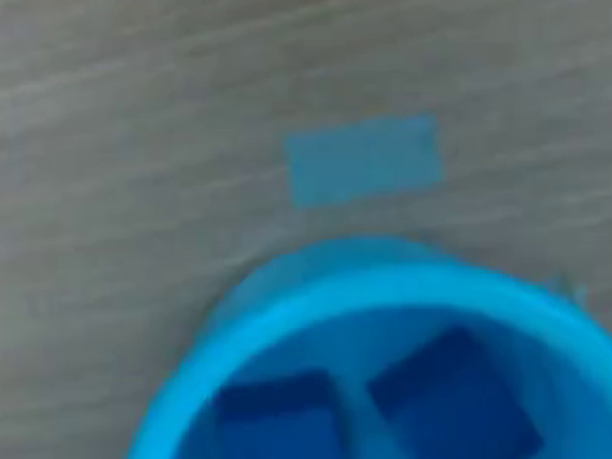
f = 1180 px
1. Given point [37, 330] and point [296, 315], return the one farther from the camera. Answer in a sentence.
Point [37, 330] lies farther out.
2. Is the distance from the camera to point [315, 259] smaller than the distance from the camera to point [528, 313]? True or false?
False.
3. How far from the camera would you say point [611, 276] is? Tell me briefly.
About 27 cm from the camera.
